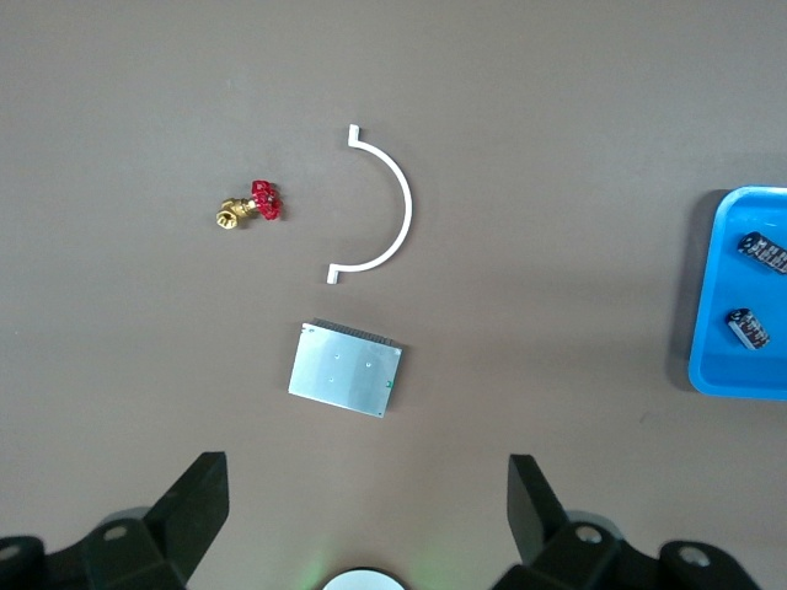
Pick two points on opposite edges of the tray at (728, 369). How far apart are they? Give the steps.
Actual size ≈ 26.0 cm
Edge pixels: (737, 189), (737, 396)
Size in pixels = 396 - 189 = 207 px
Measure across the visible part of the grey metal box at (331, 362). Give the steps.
Actual size ≈ 13.0 cm
Edge pixels: (296, 353), (393, 380)
Size in pixels = √((393 - 296)² + (380 - 353)²) = 101 px
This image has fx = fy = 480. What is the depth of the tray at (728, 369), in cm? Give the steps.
Depth = focal length · actual size / size in pixels = 480 · 26.0 / 207 = 60.3 cm
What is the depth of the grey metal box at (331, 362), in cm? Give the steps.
Depth = focal length · actual size / size in pixels = 480 · 13.0 / 101 = 61.8 cm
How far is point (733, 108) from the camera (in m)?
0.569
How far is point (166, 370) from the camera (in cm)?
66.7
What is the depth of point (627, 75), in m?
0.568
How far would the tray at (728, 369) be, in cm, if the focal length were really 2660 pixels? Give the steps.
Depth = focal length · actual size / size in pixels = 2660 · 26.0 / 207 = 334.1 cm
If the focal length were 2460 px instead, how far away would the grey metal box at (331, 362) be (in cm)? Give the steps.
Depth = focal length · actual size / size in pixels = 2460 · 13.0 / 101 = 316.6 cm
